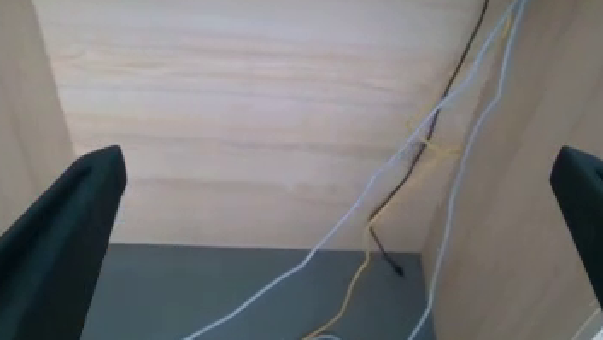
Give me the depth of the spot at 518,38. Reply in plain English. Seen from the camera, the spot at 518,38 lies at a depth of 90.8 centimetres.
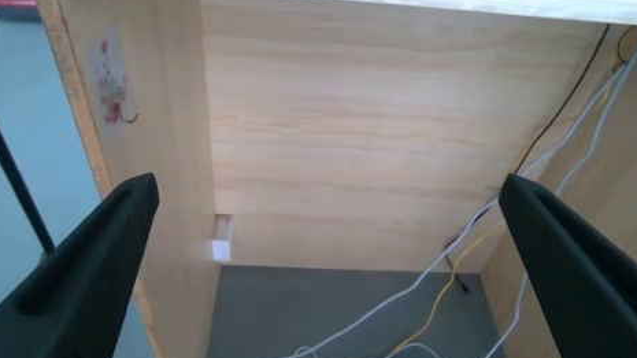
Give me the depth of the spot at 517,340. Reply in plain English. Seen from the camera, the spot at 517,340 lies at a depth of 113.5 centimetres.
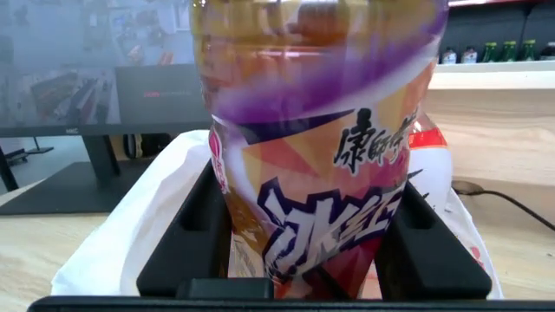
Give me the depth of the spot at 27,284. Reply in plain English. Seen from the camera, the spot at 27,284 lies at a depth of 31.7 centimetres.
